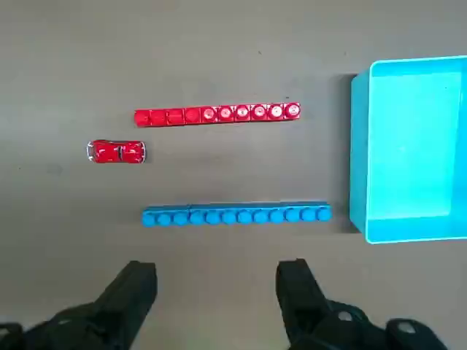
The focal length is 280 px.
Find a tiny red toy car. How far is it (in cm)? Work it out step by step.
Pixel: (117, 152)
Endpoints: (116, 140), (116, 161)
Size in pixels = 161 - 140 = 21 px
Real size ≈ 4.2 cm
Depth = focal length · real size / size in pixels = 280 · 4.2 / 21 = 56.0 cm
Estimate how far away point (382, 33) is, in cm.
54.6
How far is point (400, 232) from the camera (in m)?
0.55
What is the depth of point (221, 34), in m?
0.54
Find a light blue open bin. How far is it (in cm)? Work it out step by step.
Pixel: (361, 153)
Endpoints: (407, 59), (407, 241)
Size in pixels = 241 - 59 = 182 px
Real size ≈ 32.8 cm
Depth = focal length · real size / size in pixels = 280 · 32.8 / 182 = 50.5 cm
